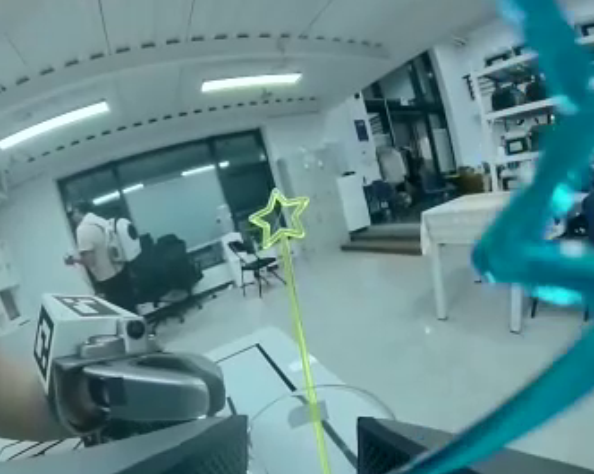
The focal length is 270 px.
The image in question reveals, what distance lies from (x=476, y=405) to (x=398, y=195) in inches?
208.21

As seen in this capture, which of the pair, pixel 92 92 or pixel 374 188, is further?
pixel 374 188

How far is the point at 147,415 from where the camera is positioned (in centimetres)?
14.2

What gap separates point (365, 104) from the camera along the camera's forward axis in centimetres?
564.6

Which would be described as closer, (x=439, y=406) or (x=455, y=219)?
(x=439, y=406)

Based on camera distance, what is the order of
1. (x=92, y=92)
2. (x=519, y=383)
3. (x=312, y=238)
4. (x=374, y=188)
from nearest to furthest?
(x=519, y=383) < (x=92, y=92) < (x=312, y=238) < (x=374, y=188)

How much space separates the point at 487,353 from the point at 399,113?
603.9cm

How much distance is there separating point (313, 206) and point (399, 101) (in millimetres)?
3520

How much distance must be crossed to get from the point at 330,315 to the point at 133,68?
3.00 metres

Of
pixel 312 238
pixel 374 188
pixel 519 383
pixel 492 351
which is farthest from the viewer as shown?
pixel 374 188

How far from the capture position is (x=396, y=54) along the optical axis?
3519 mm

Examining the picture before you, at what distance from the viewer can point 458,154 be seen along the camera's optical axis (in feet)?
20.13

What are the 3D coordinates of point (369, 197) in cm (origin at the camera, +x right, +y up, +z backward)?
(146.7, 82.5, -546.3)

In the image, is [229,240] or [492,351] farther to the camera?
[229,240]

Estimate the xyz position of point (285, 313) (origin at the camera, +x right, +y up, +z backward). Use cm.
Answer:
(-12.4, -79.3, -271.5)

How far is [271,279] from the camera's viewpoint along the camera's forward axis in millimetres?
4094

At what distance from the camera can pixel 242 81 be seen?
9.786ft

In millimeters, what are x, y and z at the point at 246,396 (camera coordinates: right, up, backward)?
(-67, -199, -302)

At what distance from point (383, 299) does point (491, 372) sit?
4.261 feet

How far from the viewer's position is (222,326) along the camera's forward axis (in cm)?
285.9

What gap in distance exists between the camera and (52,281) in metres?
3.38

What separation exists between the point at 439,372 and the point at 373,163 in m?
5.16

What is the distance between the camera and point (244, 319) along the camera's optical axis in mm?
2891
